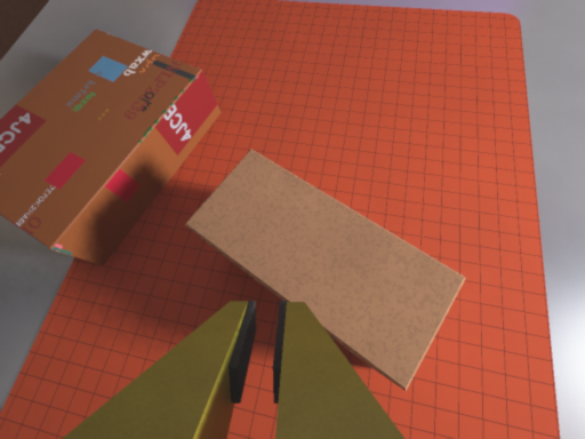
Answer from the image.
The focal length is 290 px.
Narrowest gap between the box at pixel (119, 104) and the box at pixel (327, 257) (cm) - 7.5 centimeters
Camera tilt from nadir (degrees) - 22 deg
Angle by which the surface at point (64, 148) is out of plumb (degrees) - 90 deg
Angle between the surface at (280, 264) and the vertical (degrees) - 90 deg
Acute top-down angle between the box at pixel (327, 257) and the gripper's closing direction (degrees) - 36 deg
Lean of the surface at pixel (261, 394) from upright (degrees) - 90 deg
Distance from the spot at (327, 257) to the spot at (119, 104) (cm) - 18.4 centimeters
